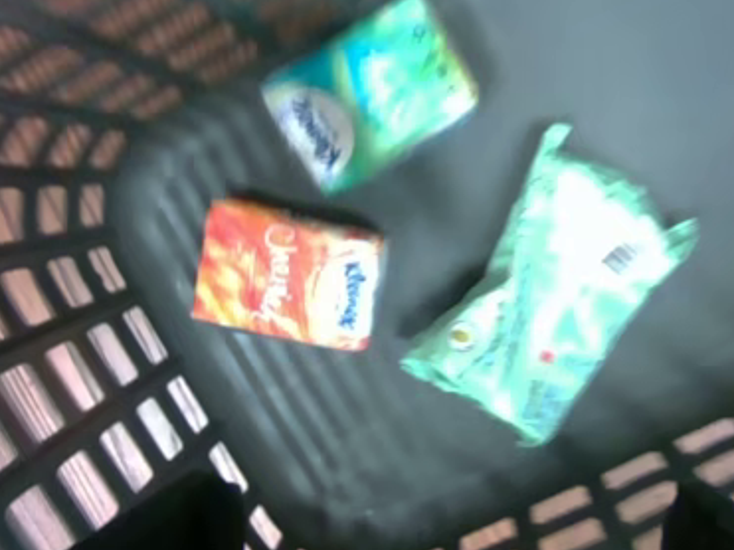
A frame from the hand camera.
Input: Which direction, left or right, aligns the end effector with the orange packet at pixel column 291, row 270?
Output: For the orange packet at pixel column 291, row 270, it's left.
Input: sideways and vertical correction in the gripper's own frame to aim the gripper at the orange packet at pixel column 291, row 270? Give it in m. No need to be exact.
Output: To line the gripper up with the orange packet at pixel column 291, row 270 in its own frame, it should move 0.06 meters to the left and 0.04 meters down.
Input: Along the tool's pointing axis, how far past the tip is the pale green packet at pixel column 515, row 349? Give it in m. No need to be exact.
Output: About 0.16 meters along the axis.
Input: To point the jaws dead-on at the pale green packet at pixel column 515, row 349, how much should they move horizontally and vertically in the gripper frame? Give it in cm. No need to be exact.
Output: Move the gripper 3 centimeters to the right and 7 centimeters down.
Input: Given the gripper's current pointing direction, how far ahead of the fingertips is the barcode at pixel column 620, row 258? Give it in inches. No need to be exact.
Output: 7 inches ahead.
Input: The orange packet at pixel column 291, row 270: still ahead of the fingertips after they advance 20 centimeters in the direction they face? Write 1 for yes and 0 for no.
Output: 0
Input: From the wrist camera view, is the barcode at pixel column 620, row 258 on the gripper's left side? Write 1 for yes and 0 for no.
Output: 0
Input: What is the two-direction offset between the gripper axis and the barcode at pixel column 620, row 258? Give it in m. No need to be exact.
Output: The in-plane displacement from the gripper axis to the barcode at pixel column 620, row 258 amounts to 0.07 meters to the right and 0.04 meters down.
